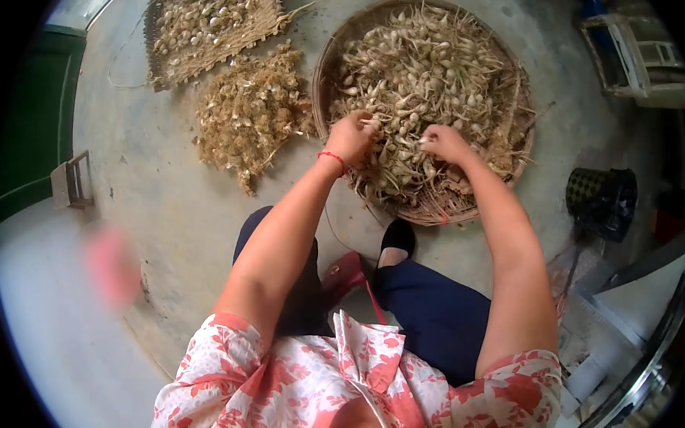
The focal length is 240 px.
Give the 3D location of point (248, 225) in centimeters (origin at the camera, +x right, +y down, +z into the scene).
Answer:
(-15.8, 2.0, 37.7)

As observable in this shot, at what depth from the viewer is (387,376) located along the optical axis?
0.20 meters

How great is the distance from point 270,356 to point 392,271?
378 millimetres

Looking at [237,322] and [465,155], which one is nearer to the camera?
[237,322]

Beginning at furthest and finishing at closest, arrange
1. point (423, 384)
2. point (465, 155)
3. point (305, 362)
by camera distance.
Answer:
1. point (465, 155)
2. point (305, 362)
3. point (423, 384)

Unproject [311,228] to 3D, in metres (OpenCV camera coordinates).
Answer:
(-0.044, 0.021, 0.331)

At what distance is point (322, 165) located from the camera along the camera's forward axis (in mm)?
336

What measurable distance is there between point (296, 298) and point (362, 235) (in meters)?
0.25

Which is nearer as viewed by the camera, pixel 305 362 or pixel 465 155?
pixel 305 362

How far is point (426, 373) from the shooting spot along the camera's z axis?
204 millimetres

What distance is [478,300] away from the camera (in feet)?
0.88

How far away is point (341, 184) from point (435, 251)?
12.89 inches

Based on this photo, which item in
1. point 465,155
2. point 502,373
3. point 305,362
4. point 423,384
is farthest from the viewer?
point 465,155

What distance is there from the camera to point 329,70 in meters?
0.49

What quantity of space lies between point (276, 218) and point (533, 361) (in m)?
0.34

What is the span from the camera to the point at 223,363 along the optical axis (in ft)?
0.54

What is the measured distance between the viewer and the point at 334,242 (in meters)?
0.61

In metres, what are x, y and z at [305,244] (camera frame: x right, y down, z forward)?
(-0.050, 0.042, 0.321)

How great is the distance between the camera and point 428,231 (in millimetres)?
614

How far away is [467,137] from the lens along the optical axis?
51.8 cm

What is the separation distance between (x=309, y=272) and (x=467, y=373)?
0.33 m

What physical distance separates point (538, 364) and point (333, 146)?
383mm

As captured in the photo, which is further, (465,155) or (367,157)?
(367,157)
